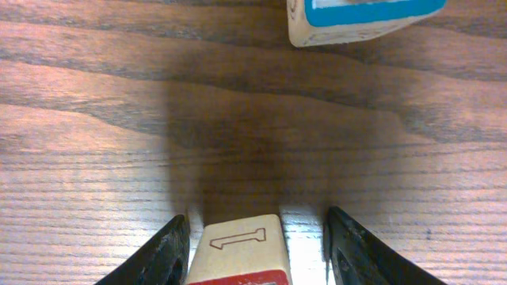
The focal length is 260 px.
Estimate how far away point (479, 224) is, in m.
0.10
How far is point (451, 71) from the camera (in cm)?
8.4
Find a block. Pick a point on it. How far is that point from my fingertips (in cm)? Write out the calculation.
Where the fingertips would meet: pixel (250, 235), depth ≈ 9.5 cm
Block: pixel (242, 257), depth ≈ 7.8 cm
Forward = object depth − fingertip depth = 7.8 − 9.5 = -1.7 cm
Right of the fingertips ≈ -0.3 cm
Down from the fingertips ≈ 0.0 cm
Total distance = √(forward² + right² + down²) = √((-1.7)² + (-0.3)² + 0.0²) = 1.7 cm
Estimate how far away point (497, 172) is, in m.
0.09
